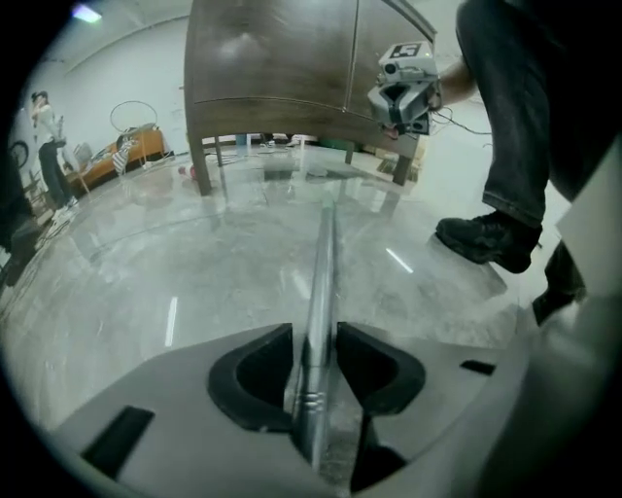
Q: What's the depth of the surface at column 191, row 224 in this frame?
A: ~213 millimetres
Q: Give an estimate of the distance between the surface at column 184, row 212 and the surface at column 337, row 305.
A: ~334 millimetres
Q: From where this photo was taken, how far away is the surface at column 376, row 312?
A: ~130 millimetres
Q: which is nearer, the surface at column 184, row 212 or the surface at column 408, row 309
A: the surface at column 408, row 309
